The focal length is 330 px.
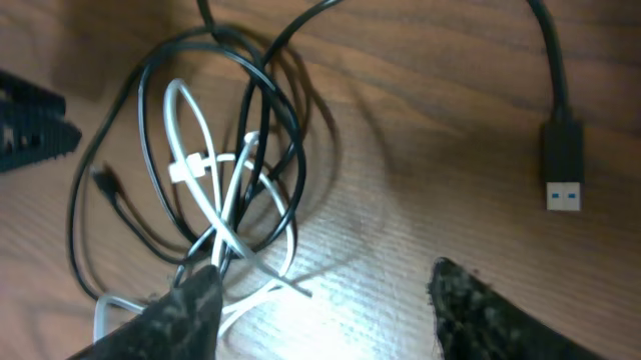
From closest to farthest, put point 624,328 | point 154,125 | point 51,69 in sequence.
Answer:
point 624,328 → point 154,125 → point 51,69

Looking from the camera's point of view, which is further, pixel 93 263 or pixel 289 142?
pixel 93 263

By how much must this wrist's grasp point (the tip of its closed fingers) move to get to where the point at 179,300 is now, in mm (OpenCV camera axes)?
(-30, -8, -23)

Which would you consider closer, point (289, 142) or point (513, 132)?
point (513, 132)

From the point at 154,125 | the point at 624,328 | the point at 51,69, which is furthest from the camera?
the point at 51,69

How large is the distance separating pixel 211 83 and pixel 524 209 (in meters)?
0.189

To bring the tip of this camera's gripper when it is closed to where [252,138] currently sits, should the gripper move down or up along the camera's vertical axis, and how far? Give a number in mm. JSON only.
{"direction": "up", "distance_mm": 57}

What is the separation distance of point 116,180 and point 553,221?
26.4cm

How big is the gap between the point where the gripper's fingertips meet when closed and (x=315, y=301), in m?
0.091

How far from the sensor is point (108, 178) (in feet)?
0.759

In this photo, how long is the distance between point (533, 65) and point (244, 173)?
16.0cm

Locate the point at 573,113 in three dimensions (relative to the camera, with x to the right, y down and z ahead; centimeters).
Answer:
(11.5, -2.9, 14.5)

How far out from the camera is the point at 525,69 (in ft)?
0.498

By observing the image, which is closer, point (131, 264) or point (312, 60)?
point (312, 60)

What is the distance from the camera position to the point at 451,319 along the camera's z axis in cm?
8.2

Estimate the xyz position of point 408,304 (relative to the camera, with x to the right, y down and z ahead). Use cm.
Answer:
(4.6, 6.4, 16.4)

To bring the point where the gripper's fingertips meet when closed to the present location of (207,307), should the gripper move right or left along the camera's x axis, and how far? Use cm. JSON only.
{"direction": "left", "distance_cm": 2.9}

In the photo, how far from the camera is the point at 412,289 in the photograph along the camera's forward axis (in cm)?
16.4

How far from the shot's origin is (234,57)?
0.592 ft

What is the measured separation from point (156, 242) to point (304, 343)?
0.386ft

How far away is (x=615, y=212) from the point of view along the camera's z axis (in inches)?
5.46

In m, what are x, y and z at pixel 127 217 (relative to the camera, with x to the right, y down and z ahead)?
(-0.133, 0.027, 0.226)

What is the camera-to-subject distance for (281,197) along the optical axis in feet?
0.620

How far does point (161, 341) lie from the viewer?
0.063 meters

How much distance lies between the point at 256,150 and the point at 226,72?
0.064 m

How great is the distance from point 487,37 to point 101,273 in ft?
0.937

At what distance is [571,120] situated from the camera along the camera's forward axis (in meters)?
0.143
